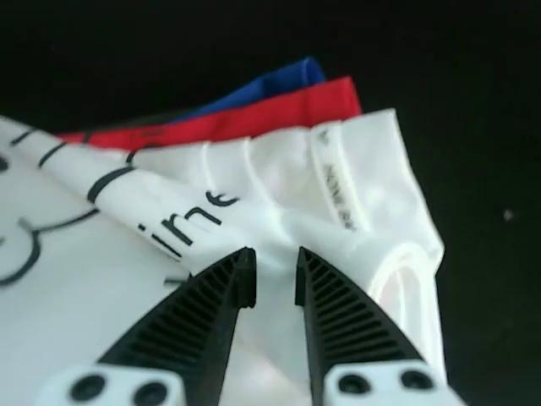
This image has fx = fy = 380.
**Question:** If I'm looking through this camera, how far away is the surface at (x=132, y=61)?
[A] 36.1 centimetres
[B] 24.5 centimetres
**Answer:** B

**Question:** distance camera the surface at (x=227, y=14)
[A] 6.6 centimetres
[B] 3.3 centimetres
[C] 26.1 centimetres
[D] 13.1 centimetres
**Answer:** C

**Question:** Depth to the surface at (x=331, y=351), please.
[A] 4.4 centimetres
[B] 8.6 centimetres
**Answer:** B

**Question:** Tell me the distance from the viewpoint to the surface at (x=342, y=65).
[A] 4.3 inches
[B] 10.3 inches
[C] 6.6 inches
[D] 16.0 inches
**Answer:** B

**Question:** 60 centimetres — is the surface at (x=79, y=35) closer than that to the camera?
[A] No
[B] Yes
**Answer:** B

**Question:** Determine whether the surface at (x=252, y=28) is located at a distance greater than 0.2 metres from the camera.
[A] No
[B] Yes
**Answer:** B

